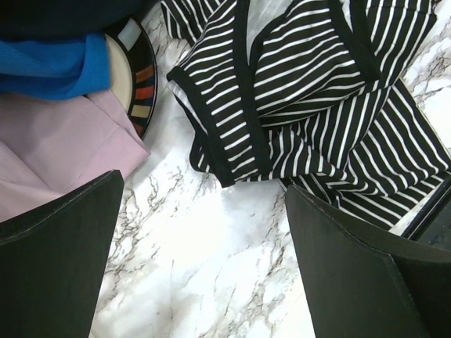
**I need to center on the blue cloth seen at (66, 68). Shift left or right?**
Left.

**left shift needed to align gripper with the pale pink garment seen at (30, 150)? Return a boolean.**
True

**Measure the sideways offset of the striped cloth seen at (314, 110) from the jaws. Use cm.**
9.1 cm to the right.

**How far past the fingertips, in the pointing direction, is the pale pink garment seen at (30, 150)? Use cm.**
13.2 cm.

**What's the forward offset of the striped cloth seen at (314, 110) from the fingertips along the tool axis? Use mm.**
110 mm.

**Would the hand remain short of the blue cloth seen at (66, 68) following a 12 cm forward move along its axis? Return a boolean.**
True

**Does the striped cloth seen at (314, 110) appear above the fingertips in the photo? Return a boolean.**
True.

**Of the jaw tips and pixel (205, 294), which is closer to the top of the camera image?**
The jaw tips.

